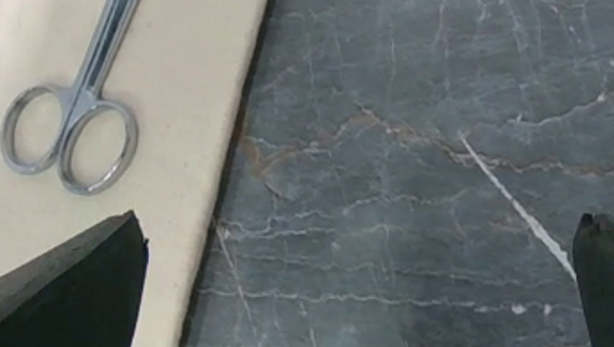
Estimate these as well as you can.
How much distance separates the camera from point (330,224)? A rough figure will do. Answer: 22 centimeters.
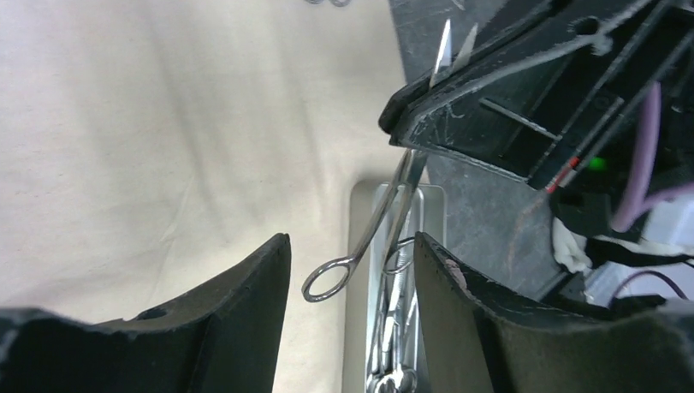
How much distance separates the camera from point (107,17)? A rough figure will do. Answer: 21 centimeters.
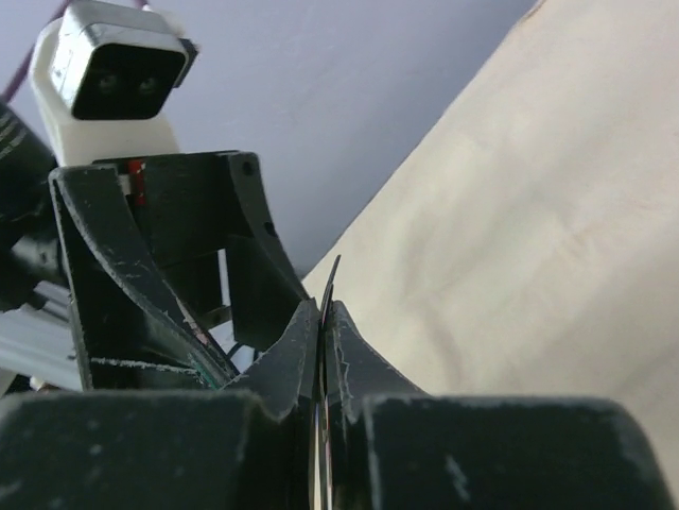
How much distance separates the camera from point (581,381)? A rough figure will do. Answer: 24 centimeters.
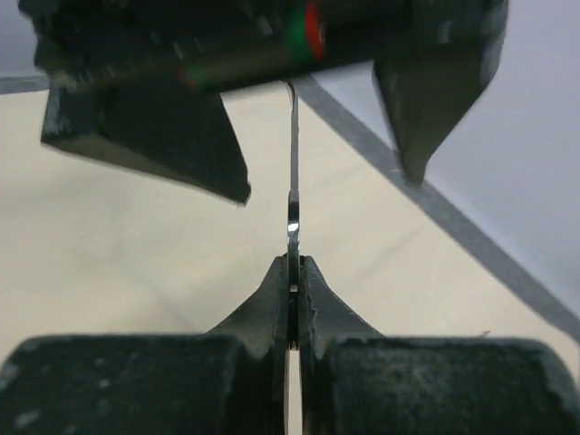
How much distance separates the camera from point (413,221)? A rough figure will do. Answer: 53 centimeters.
